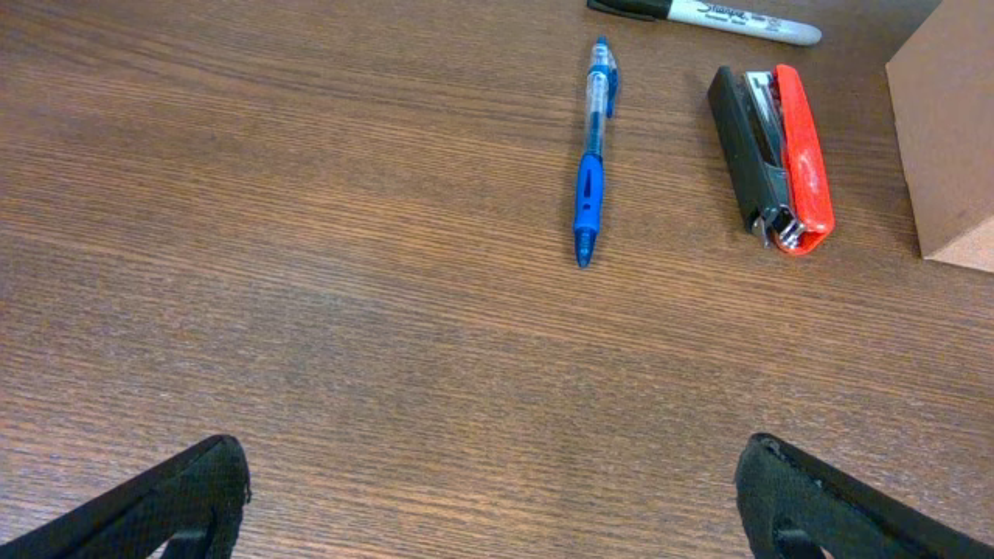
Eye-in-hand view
[request] Which way should the red-and-black stapler slide to reach the nearer side edge of the photo, right or left?
[reply] right
[request] To drag the red-and-black stapler toward the centre of the photo, which way should it be pulled, right or left?
[reply] left
